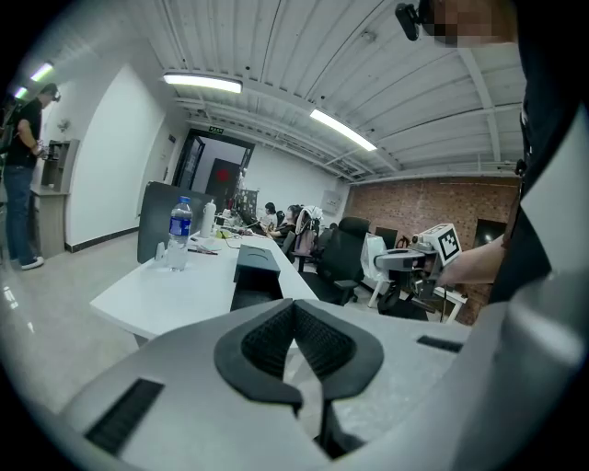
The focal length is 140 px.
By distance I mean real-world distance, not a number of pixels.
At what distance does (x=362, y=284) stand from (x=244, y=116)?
14.543 feet

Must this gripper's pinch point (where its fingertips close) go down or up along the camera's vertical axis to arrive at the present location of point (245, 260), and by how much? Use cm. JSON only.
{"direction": "down", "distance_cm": 4.0}

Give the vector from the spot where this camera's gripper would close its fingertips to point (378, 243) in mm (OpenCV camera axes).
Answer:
(174, -33, 163)

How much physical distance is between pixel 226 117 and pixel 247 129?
576 mm

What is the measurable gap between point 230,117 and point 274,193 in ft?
7.219

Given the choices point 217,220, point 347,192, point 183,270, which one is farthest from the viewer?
point 347,192

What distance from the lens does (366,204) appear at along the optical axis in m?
3.454

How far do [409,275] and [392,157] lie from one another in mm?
3374

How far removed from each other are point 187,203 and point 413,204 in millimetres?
3369

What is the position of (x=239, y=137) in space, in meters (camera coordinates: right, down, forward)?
(-1.459, -2.589, 3.151)

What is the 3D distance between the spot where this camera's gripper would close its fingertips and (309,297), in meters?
0.403

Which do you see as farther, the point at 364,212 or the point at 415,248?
the point at 364,212

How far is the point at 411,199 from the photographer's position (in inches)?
91.15

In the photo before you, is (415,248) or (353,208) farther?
(353,208)

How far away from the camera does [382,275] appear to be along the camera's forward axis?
250mm

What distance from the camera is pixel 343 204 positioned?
4.199 meters

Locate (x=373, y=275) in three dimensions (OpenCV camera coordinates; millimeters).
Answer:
(162, 86, 257)

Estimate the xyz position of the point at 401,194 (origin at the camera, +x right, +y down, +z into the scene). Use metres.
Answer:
(2.357, -0.865, 2.549)

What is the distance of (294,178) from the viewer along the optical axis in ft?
12.282

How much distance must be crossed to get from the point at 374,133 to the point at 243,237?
9.064ft

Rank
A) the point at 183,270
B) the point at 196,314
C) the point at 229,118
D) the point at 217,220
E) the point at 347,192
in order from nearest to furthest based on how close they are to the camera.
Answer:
the point at 196,314 → the point at 183,270 → the point at 217,220 → the point at 229,118 → the point at 347,192

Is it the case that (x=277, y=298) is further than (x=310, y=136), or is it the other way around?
(x=310, y=136)

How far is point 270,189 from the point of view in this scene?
3.643 m

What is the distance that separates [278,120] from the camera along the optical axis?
2.398 metres

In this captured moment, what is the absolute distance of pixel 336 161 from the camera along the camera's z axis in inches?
134.19

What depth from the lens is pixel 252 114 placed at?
214.6 cm

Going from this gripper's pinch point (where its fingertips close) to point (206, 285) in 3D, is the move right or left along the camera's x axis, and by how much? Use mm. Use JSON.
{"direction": "left", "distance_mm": 265}
